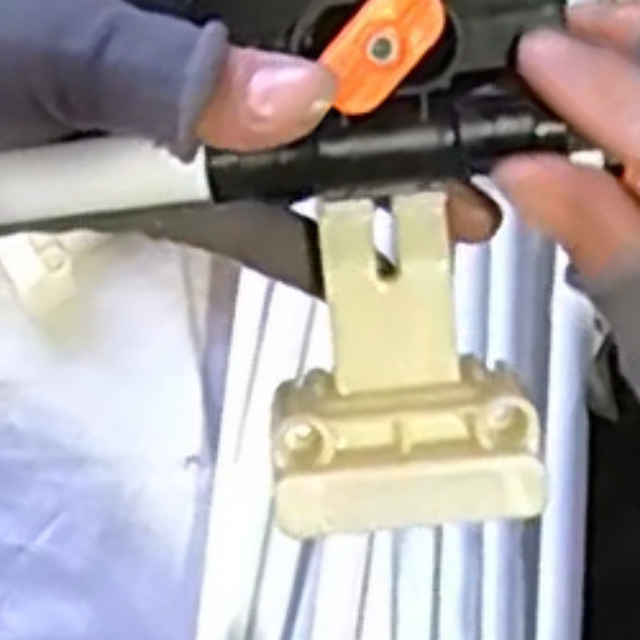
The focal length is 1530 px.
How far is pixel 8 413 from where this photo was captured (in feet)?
2.256

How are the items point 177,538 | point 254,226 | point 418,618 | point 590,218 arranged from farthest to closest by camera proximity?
point 177,538, point 418,618, point 254,226, point 590,218

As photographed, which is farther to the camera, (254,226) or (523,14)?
(254,226)

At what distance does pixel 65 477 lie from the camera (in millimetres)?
677

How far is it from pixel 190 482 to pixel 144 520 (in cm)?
2.5

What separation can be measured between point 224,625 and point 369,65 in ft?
1.137

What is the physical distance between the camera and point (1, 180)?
1.069ft

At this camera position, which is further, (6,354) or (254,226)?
(6,354)

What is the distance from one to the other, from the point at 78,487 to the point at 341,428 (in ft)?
1.137

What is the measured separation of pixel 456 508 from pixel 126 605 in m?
0.338

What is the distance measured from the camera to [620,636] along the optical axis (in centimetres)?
62.2

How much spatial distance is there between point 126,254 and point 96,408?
0.072 metres

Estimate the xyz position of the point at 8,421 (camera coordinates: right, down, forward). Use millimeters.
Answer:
(-137, 44, 686)

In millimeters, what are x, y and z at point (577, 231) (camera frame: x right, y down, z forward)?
(51, -17, 300)

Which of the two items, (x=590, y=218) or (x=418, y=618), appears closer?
(x=590, y=218)

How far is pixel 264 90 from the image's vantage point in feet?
0.985

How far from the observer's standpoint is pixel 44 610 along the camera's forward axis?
653 millimetres

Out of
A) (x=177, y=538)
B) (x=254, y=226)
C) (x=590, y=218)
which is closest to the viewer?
(x=590, y=218)

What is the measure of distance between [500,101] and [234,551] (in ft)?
1.078

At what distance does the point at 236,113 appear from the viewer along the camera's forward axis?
0.301 m

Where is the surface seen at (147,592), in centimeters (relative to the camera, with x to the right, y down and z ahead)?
(-7.2, 11.4, 65.3)

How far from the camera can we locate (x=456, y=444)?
349mm

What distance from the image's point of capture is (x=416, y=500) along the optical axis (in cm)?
33.9
